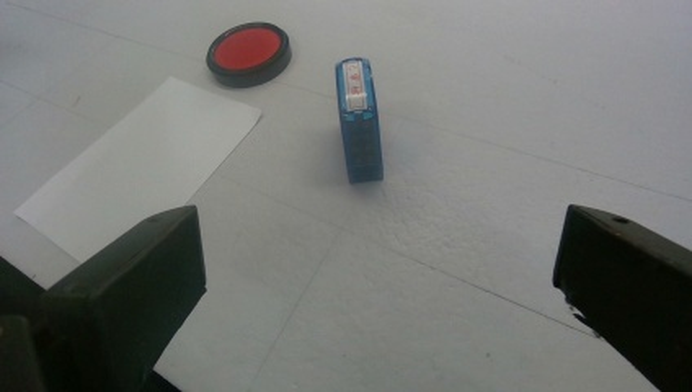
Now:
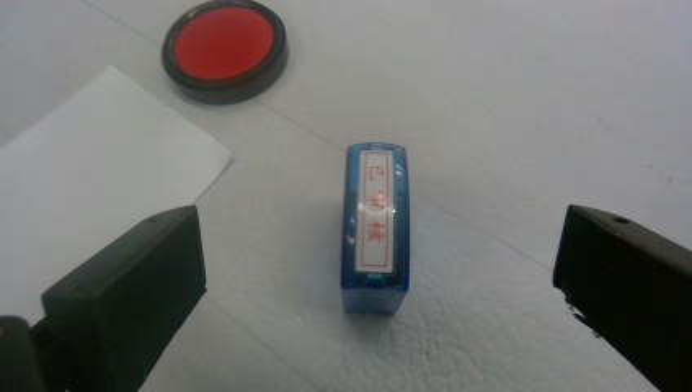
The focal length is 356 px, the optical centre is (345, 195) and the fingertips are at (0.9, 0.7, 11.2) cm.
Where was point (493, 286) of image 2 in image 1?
[446, 155]
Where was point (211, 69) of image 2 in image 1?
[240, 63]
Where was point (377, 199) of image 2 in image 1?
[356, 91]
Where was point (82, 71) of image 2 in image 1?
[151, 83]
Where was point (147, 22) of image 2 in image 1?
[192, 49]
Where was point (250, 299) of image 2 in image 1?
[286, 187]
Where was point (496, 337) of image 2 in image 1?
[452, 181]
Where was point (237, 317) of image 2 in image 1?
[278, 198]
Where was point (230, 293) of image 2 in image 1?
[272, 185]
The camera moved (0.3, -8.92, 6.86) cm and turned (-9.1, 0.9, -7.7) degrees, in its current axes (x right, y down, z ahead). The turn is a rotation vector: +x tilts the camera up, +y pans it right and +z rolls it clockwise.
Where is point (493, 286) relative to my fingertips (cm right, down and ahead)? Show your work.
Match in image 1: (446, 155)
Lens distortion: small
With the camera's turn undone = (446, 155) rotated by (9.1, -0.9, 7.7) degrees = (451, 111)
Disparity in y = 111 − 286 = -175 px
Pixels from centre = 111 − 195 = -84 px
Depth = (focal length × move down − pixels from centre × move ahead) / disparity = (356 × (-8.92) − (-84) × 6.86) / (-175) = (-3175.52 − (-576.24)) / (-175) = -2599.28 / (-175) = 14.9 cm
Right of the camera = (x − centre x) × depth / focal length = (493 − 345) × 14.9 / 356 = 6.2 cm
Down from the camera = (y − centre y) × depth / focal length = (286 − 195) × 14.9 / 356 = 3.8 cm
From the fingertips = (right, down, depth) − fingertips = (6.2, 3.8, 14.9) − (0.9, 0.7, 11.2) = (5.3, 3.1, 3.7) cm
Between the fingers? no
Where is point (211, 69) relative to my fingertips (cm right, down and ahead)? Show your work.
Match in image 1: (240, 63)
Lens distortion: small
With the camera's turn undone = (240, 63) rotated by (9.1, -0.9, 7.7) degrees = (249, -22)
Disparity in y = -22 − 69 = -91 px
Pixels from centre = -22 − 195 = -217 px
Depth = (focal length × move down − pixels from centre × move ahead) / disparity = (356 × (-8.92) − (-217) × 6.86) / (-91) = (-3175.52 − (-1488.62)) / (-91) = -1686.9 / (-91) = 18.5 cm
Right of the camera = (x − centre x) × depth / focal length = (211 − 345) × 18.5 / 356 = -7.0 cm
Down from the camera = (y − centre y) × depth / focal length = (69 − 195) × 18.5 / 356 = -6.5 cm
From the fingertips = (right, down, depth) − fingertips = (-7.0, -6.5, 18.5) − (0.9, 0.7, 11.2) = (-7.9, -7.2, 7.3) cm
Between the fingers? no
